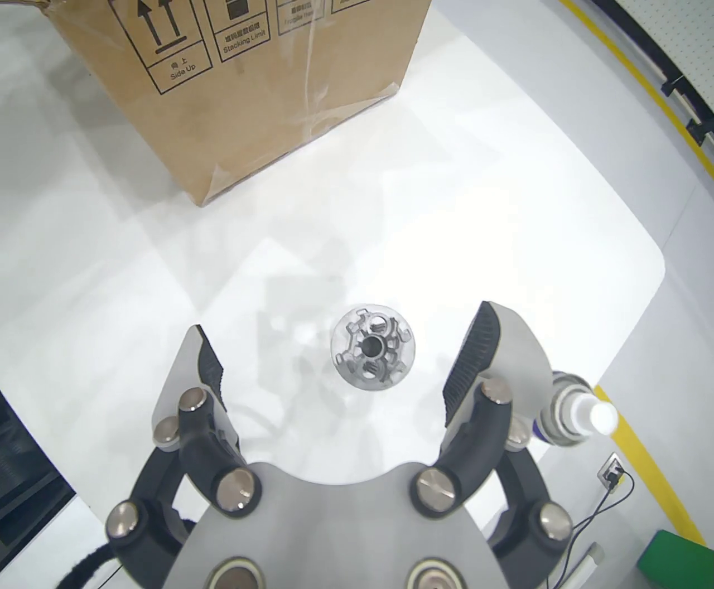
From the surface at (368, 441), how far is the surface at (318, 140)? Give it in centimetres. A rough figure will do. 28 centimetres
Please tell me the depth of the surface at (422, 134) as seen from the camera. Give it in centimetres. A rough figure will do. 27 centimetres
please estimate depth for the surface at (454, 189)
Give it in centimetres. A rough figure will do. 26 centimetres
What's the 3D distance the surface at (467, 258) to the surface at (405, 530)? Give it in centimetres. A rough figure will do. 24 centimetres
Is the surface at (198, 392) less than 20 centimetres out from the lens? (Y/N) Y
